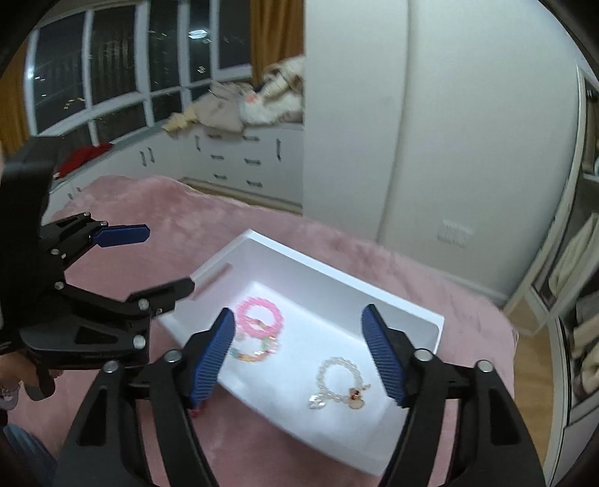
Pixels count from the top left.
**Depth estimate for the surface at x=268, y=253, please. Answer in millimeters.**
Depth: 319 millimeters.

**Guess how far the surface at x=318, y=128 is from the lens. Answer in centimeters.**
The depth is 83.7 centimeters.

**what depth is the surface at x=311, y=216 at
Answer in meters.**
1.139 meters or so.

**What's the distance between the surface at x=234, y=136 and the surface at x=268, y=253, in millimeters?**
Looks like 1408 millimeters.

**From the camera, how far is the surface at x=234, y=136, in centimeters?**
Somewhere near 141.6 centimeters.

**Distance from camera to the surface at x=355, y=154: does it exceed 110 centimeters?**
No.

